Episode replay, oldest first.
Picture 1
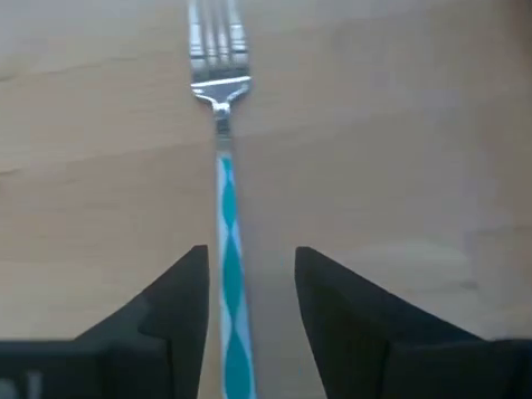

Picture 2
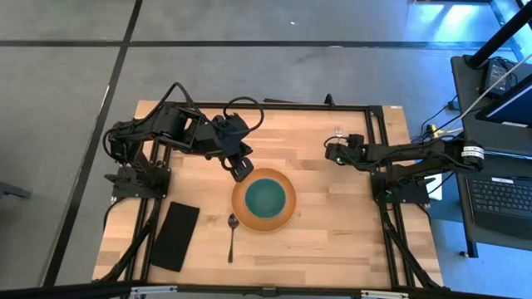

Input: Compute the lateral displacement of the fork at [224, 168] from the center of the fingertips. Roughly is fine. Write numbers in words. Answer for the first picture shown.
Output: one centimetre left
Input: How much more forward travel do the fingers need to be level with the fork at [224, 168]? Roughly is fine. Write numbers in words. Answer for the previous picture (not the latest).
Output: five centimetres
